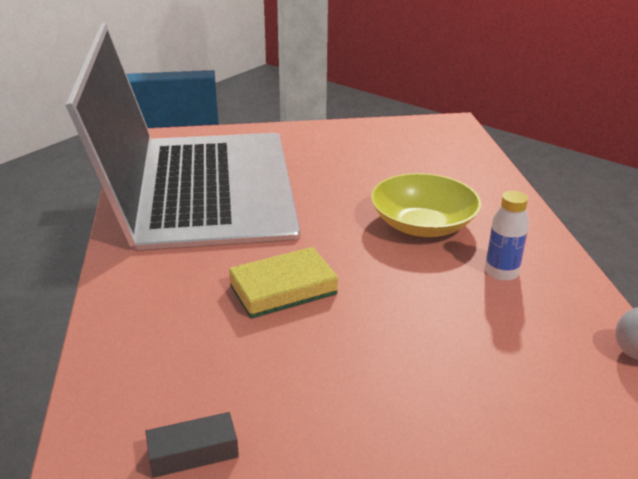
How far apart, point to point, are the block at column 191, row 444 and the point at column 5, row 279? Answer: 185.7 centimeters
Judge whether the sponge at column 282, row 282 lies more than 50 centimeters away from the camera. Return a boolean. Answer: true
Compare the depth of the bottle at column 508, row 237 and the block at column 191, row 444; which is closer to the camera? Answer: the block
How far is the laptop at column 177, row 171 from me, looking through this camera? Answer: 108.8 centimeters
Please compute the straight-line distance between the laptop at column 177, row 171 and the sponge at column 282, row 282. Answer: 35.6 centimeters
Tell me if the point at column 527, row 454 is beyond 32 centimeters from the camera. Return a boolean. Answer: true
